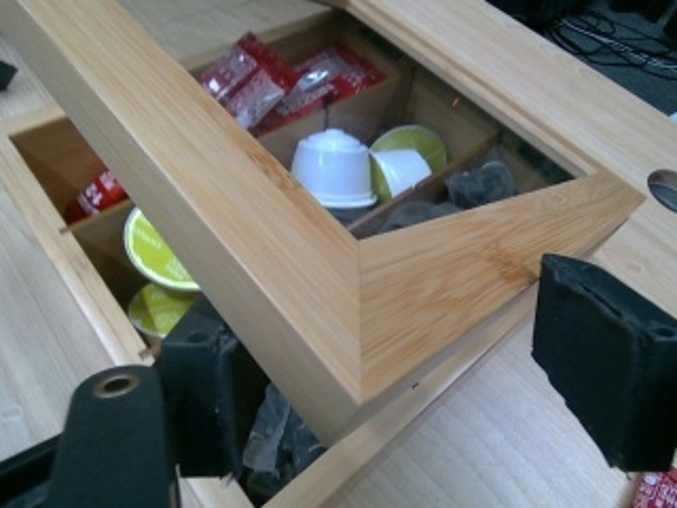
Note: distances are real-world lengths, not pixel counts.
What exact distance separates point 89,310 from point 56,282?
0.11 metres

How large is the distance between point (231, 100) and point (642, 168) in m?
0.32

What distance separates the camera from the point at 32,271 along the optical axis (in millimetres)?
268

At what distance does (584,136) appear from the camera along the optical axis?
1.223ft

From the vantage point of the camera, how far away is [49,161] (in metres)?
0.25

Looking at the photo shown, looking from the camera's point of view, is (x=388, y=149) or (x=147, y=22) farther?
(x=147, y=22)

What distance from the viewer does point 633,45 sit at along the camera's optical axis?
1662 millimetres

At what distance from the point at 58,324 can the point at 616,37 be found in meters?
2.06

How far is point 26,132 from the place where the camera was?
0.746ft

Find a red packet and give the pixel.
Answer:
(659, 494)

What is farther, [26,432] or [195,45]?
[195,45]

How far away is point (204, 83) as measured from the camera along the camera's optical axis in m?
0.26

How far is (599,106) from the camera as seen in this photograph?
396 mm

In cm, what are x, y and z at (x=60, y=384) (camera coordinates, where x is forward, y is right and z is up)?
(23.5, -13.7, -6.4)

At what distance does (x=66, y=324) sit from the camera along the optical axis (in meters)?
0.25

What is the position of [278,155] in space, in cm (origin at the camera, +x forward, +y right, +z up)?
(24.7, -3.2, 5.2)

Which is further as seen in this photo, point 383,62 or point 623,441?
point 383,62

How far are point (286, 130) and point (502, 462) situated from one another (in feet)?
0.67
